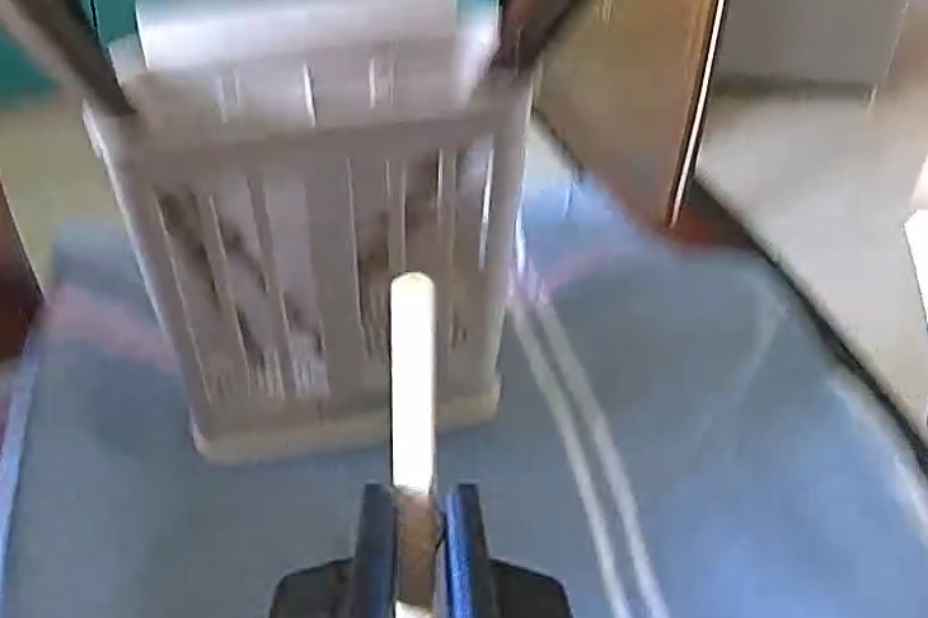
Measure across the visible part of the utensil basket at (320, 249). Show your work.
True span ≈ 12.4 cm
Edges: (130, 235), (518, 192)
Span in pixels = √((518 − 130)² + (235 − 192)²) = 390 px
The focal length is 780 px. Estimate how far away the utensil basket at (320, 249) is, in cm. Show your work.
Distance = focal length × true span / span in pixels = 780 × 12.4 / 390 = 24.8 cm
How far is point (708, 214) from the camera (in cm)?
128.6
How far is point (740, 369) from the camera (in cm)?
33.4
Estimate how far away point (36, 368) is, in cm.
31.1
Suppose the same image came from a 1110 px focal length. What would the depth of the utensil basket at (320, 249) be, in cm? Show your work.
Distance = focal length × true span / span in pixels = 1110 × 12.4 / 390 = 35.3 cm
